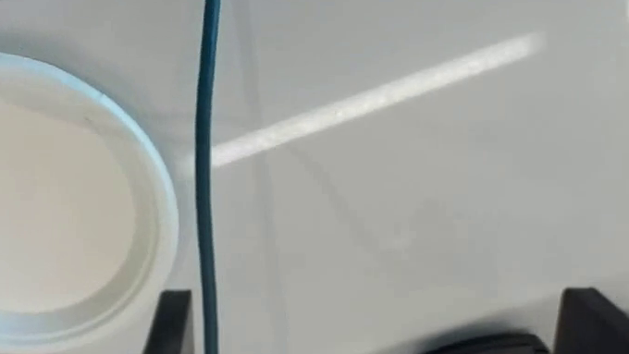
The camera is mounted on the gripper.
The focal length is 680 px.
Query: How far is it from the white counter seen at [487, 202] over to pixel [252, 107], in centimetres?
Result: Roughly 18.6 centimetres in a straight line.
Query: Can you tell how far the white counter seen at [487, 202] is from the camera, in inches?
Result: Close to 19.9 inches.
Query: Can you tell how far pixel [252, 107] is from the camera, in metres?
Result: It's 0.449 metres away.
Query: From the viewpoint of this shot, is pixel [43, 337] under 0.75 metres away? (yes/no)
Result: Yes
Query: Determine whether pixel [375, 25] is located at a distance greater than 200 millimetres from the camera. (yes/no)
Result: Yes
